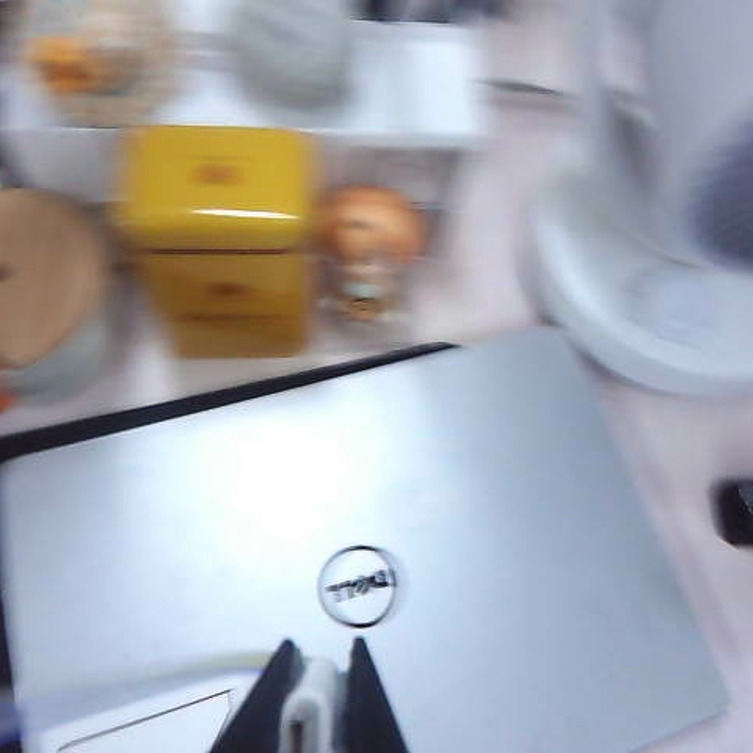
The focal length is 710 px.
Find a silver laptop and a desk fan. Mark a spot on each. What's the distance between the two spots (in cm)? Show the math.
Silver laptop: at (438, 509), depth ≈ 38.6 cm
Desk fan: at (706, 212), depth ≈ 32.5 cm
Gap across the image ≈ 18.8 cm
Depth gap = 38.6 - 32.5 = 6.1 cm
Straight-line distance = √(gap across the image² + depth gap²) = √(18.8² + 6.1²) = 19.8 cm
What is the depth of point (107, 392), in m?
0.412
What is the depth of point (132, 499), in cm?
37.0
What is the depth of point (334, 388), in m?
0.409
